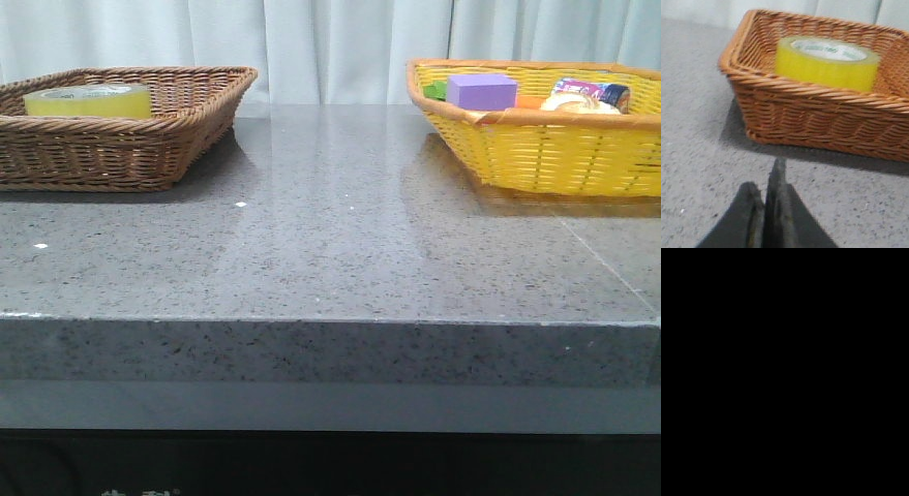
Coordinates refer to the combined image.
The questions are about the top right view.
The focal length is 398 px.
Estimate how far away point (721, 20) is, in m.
0.764
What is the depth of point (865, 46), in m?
0.607
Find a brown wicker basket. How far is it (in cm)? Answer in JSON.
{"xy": [859, 118], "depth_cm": 31.3}
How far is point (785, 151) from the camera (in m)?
0.342
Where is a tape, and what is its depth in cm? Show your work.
Position in the image: (827, 63)
Edge pixels: (776, 52), (876, 71)
Size in the image = sqrt((876 - 776)**2 + (71 - 52)**2) = 102 px
Real size ~ 10.5 cm
Distance = focal length * real size / size in the image = 398 * 10.5 / 102 = 41.0 cm
